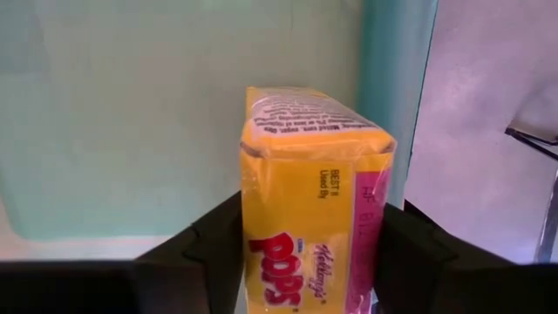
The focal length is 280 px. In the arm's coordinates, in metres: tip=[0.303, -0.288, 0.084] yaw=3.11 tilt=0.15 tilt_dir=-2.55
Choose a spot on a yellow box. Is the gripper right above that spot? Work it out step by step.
Yellow box: pixel (304, 201)
Spot straight below the gripper: (305, 203)
Error right in the picture ≈ -0.008 m
Error up in the picture ≈ 0.017 m
Picture right, in the arm's axes = (cos(yaw), sin(yaw)) = (cos(3.11), sin(3.11)) = (-1.000, 0.032)
Picture up, in the arm's axes = (-sin(yaw), cos(yaw)) = (-0.032, -1.000)
Move = error right · picture right + error up · picture up = -0.008 · (-1.000, 0.032) + 0.017 · (-0.032, -1.000) = (0.007, -0.017) m
Goal = tip + move = (0.303, -0.288) + (0.007, -0.017) = (0.310, -0.305) m
Distance to move = √(0.007² + (-0.017)²) = 0.018 m
Lined up (within 0.02 m)? 0.018 < 0.02, so yes
